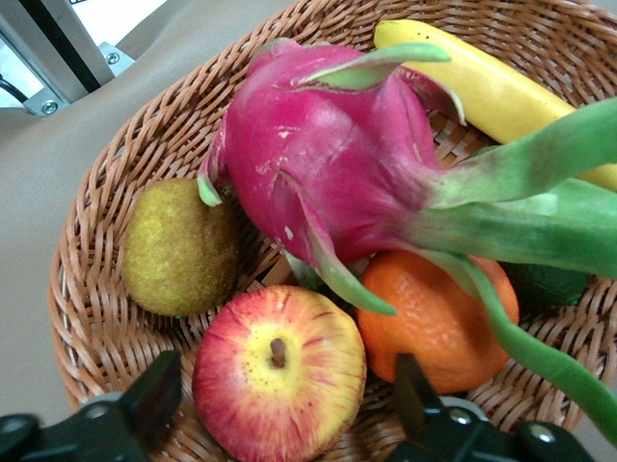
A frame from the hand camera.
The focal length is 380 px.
How big is the gap between the gripper tips and the orange at (434, 318)?

6.8 cm in a straight line.

My fingers need to get to the apple at (279, 370). Left or right, up or down, forward or back, by how much each?

Go 0.2 cm left, 1.2 cm up and 2.1 cm back.

